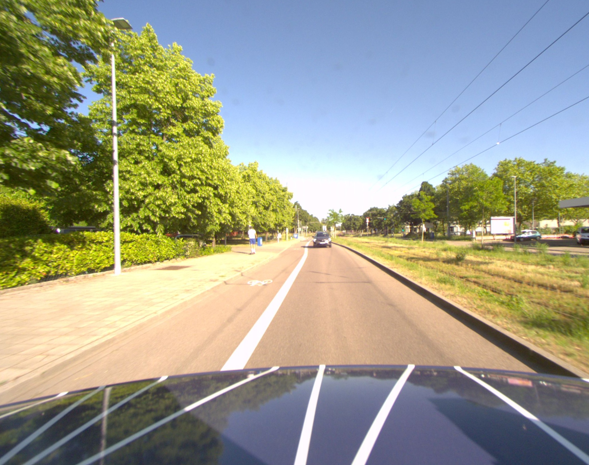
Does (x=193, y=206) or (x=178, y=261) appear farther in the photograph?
(x=178, y=261)

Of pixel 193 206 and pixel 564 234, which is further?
pixel 564 234

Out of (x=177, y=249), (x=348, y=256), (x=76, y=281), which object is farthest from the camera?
(x=348, y=256)

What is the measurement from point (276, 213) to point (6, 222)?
24.8 meters

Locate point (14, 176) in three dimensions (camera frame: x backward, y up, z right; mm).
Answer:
(-5716, 1070, -5313)

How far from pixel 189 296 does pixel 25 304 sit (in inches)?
127

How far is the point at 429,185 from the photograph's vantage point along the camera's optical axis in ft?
197

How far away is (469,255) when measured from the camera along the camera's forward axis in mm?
14389

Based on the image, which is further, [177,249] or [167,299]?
[177,249]

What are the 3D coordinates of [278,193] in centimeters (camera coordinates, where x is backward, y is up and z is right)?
(-3883, 570, -195)

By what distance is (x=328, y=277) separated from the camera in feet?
29.3

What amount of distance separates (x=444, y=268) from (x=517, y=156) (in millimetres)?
46016

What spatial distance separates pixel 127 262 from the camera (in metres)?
10.7

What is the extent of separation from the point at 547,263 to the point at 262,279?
1218cm

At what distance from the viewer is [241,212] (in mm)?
18249

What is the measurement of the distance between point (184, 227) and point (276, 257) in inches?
231

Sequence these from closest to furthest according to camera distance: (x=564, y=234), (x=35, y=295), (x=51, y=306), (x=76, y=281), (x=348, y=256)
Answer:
(x=51, y=306) → (x=35, y=295) → (x=76, y=281) → (x=348, y=256) → (x=564, y=234)

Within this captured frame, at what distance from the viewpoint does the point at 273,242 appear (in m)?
38.6

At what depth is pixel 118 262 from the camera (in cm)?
980

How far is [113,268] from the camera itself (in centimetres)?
993

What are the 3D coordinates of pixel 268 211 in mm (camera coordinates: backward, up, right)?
(-31223, 2436, -2822)

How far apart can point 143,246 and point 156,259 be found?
1.01 meters

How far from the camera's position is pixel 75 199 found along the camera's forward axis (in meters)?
10.4
